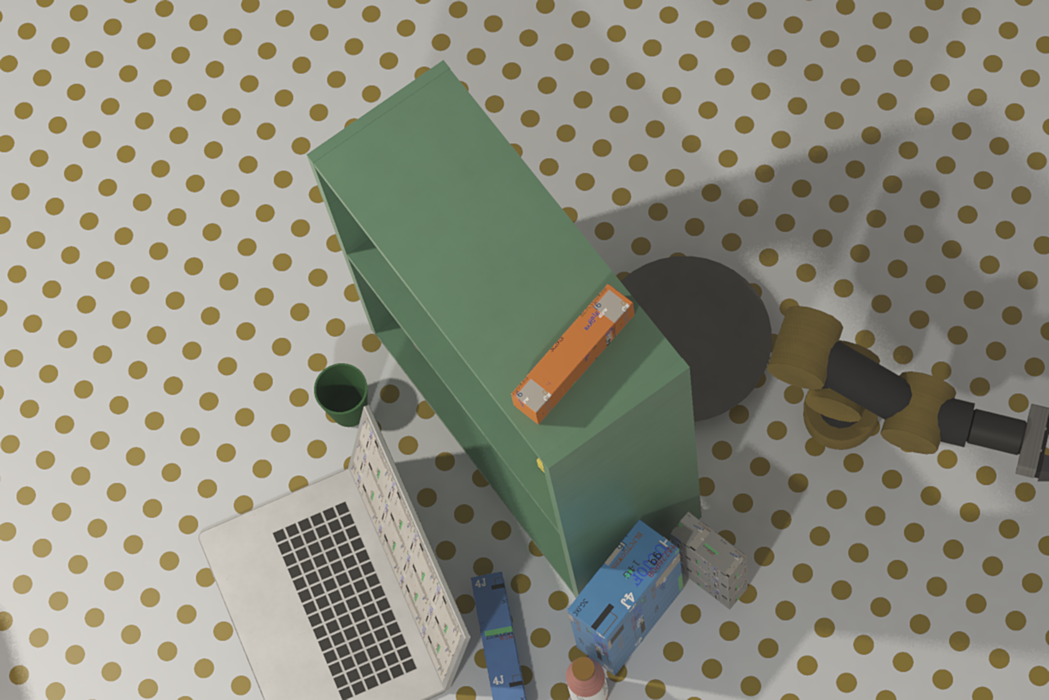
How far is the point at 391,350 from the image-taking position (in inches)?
170.58

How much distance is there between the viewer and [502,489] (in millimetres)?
4251

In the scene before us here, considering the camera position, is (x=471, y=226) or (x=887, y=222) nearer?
(x=471, y=226)

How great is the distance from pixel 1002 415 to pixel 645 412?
0.625 metres

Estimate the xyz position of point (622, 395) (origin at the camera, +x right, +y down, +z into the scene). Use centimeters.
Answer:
(11.7, 5.4, 362.4)

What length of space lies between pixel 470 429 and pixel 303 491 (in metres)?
0.250

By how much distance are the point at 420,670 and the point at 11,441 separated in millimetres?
687

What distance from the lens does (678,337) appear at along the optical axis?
4317mm

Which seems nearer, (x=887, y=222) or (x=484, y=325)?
(x=484, y=325)

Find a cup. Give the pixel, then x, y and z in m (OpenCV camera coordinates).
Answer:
(342, 393), at (-0.259, 0.062, 4.324)

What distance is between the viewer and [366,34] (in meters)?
4.517

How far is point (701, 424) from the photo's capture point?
4.275 metres

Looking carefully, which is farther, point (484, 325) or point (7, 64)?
point (7, 64)

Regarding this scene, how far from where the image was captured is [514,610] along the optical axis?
420.7 centimetres

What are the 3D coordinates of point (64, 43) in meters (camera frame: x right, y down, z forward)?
(-0.689, -0.458, 4.551)

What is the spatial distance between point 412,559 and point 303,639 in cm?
22.1

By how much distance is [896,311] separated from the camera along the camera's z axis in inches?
169.63

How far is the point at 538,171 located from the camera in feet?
14.508
